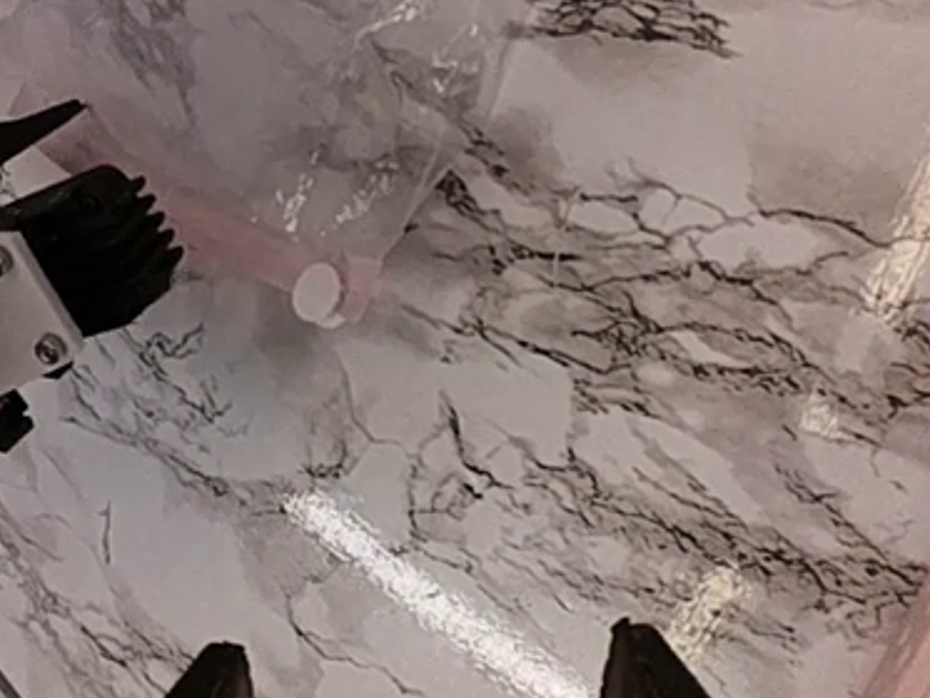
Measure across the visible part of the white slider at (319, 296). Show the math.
Actual size ≈ 2.2 cm
Edges: (319, 262), (319, 327)
Size in pixels = 327 − 262 = 65 px
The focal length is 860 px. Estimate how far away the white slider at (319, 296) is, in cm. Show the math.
Depth = focal length × actual size / size in pixels = 860 × 2.2 / 65 = 29.1 cm
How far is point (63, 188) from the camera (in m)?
0.186
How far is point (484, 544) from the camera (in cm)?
24.8
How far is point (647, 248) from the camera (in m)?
0.236
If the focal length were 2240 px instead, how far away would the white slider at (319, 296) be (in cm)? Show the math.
Depth = focal length × actual size / size in pixels = 2240 × 2.2 / 65 = 75.8 cm
